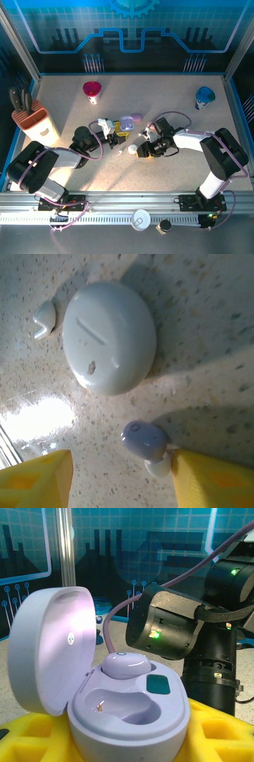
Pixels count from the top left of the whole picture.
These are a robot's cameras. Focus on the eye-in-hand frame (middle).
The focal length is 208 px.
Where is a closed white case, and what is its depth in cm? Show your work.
Location: (108, 336)
Edge pixels: (109, 281), (109, 395)
Apparent size = 395 - 281 = 114 px
Physical size: about 4.6 cm
Distance from the camera = focal length * physical size / apparent size = 208 * 4.6 / 114 = 8.4 cm
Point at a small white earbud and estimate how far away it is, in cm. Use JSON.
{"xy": [44, 318], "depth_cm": 12.9}
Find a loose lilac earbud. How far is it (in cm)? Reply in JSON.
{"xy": [143, 440], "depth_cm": 9.0}
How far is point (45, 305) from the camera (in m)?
0.13
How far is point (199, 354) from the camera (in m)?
0.08
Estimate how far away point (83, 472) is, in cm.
15.5
